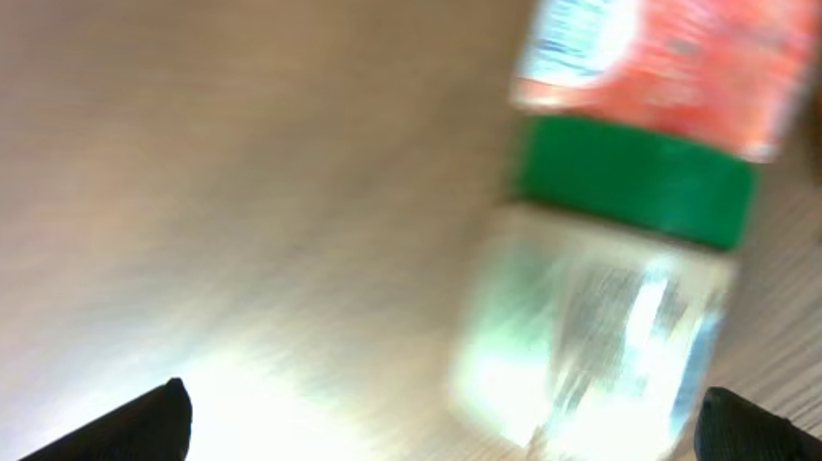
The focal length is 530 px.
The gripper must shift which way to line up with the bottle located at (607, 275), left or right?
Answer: right
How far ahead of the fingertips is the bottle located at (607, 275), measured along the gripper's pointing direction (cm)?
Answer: 8
